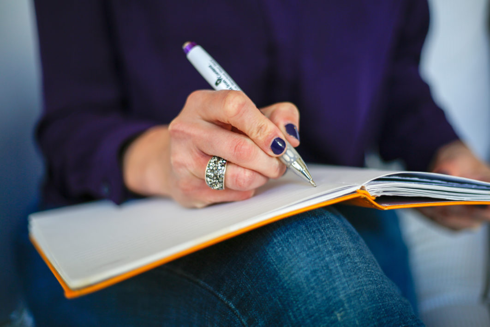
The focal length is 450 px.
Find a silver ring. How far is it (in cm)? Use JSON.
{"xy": [216, 173], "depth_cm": 27.4}
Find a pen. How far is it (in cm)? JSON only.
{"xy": [229, 84], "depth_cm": 30.3}
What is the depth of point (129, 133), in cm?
36.5
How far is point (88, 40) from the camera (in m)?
0.43
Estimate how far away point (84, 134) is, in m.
0.39
